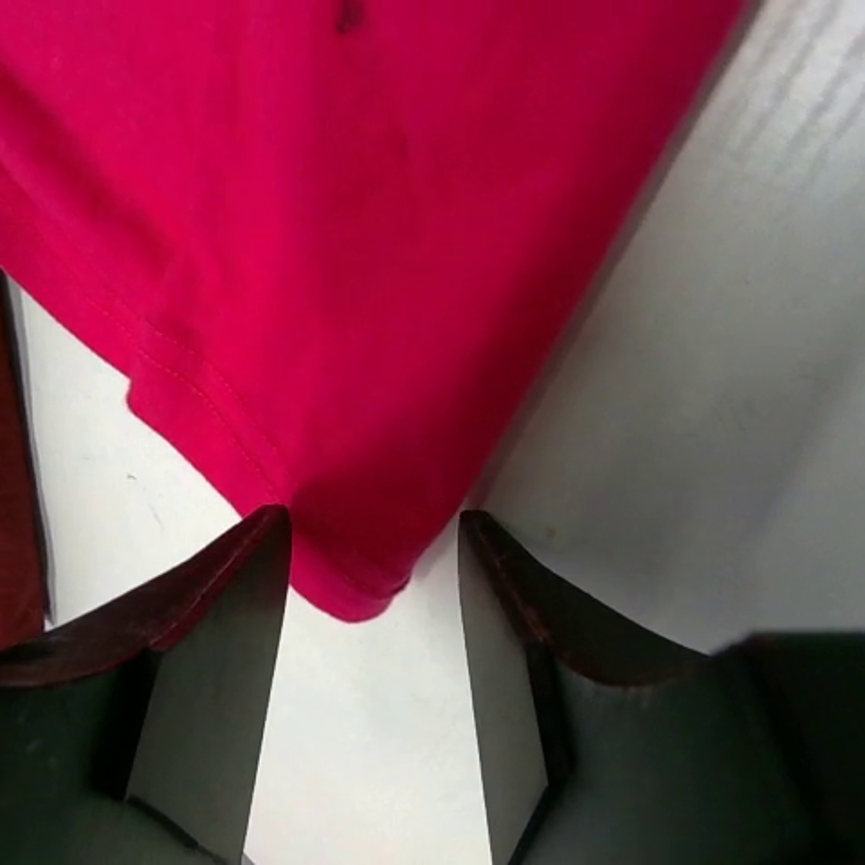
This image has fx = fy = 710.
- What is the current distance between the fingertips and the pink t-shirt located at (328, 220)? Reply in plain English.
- About 62 mm.
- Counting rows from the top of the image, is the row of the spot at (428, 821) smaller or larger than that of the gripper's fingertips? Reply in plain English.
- The row number is larger for the spot at (428, 821).
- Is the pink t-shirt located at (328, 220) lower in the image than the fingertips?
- No.
